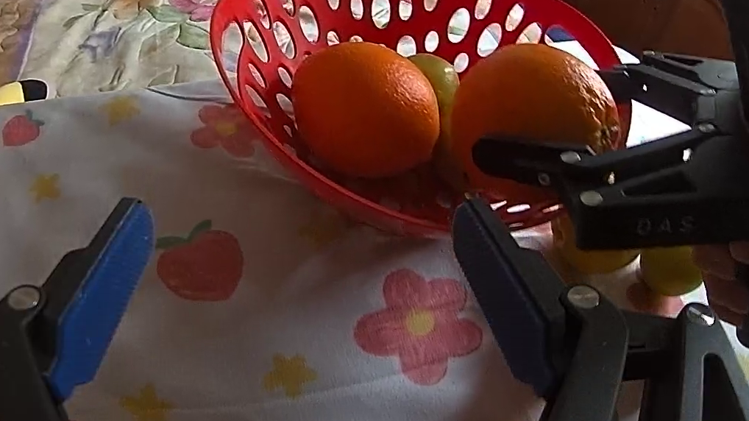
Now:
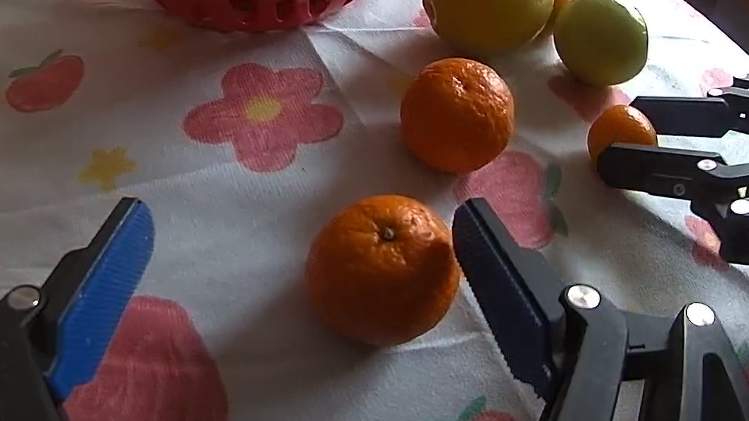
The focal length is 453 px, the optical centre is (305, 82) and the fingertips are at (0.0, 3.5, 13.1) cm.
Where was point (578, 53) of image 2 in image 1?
[652, 273]
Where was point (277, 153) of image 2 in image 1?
[433, 366]
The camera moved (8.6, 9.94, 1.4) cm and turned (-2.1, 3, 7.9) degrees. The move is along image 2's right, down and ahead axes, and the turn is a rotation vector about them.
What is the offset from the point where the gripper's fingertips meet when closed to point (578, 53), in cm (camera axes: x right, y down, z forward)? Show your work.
Match in image 1: (652, 273)
Lens distortion: too large to triangulate
Estimated depth ≈ 20.3 cm
Right of the camera ≈ 14.2 cm
Down from the camera ≈ -1.5 cm
Offset = (right, down, depth) - fingertips = (14.2, -1.5, 20.3) - (0.0, 3.5, 13.1) = (14.2, -5.0, 7.2) cm
Between the fingers? no
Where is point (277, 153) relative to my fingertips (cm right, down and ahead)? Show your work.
Match in image 1: (433, 366)
Lens distortion: too large to triangulate
Estimated depth ≈ 18.6 cm
Right of the camera = (x - centre x) · depth / focal length = (277 - 305) · 18.6 / 453 = -1.1 cm
Down from the camera = (y - centre y) · depth / focal length = (153 - 82) · 18.6 / 453 = 2.9 cm
Offset = (right, down, depth) - fingertips = (-1.1, 2.9, 18.6) - (0.0, 3.5, 13.1) = (-1.1, -0.6, 5.5) cm
Between the fingers? no
